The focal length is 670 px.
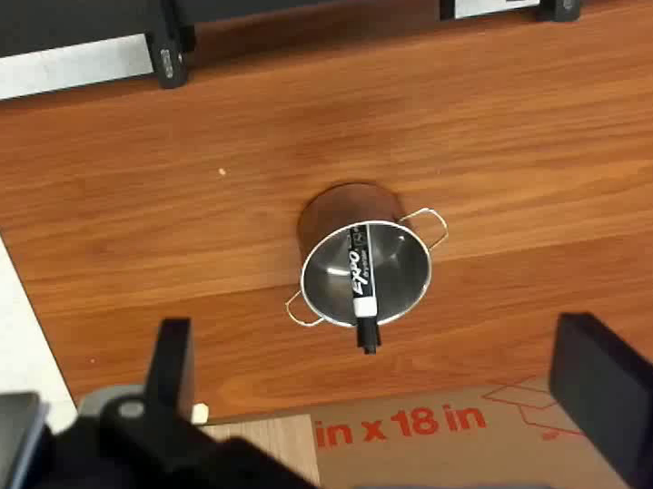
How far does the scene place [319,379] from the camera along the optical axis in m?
0.63

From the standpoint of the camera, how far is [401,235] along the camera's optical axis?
1.753 feet

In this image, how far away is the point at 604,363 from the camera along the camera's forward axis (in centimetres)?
14.6

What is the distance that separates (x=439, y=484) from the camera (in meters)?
0.58

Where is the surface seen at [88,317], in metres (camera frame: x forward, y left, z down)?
(0.572, 0.211, 0.065)

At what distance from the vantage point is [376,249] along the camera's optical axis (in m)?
0.54

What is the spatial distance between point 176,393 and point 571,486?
533 mm

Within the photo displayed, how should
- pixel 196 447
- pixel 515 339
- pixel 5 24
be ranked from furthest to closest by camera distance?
pixel 515 339, pixel 5 24, pixel 196 447

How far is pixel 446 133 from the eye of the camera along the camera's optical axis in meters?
0.52

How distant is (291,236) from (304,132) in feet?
0.30

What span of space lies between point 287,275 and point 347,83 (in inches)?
6.77

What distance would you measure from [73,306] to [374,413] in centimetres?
29.9

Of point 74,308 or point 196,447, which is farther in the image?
point 74,308

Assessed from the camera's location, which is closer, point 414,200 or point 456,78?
point 456,78

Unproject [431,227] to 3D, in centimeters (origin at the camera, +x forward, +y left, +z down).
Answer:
(56.0, -8.6, -1.4)

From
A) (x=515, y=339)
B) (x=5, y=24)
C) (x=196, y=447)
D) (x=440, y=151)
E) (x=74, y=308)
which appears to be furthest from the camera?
(x=515, y=339)

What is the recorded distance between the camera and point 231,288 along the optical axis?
0.57 metres

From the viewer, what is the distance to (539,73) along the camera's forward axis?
49.8 centimetres

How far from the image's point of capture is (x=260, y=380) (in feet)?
2.06

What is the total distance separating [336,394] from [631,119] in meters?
0.34

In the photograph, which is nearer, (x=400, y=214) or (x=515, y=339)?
(x=400, y=214)

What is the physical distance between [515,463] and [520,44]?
0.35 metres

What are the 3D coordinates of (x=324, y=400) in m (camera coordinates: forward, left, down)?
(0.648, 0.002, 0.153)
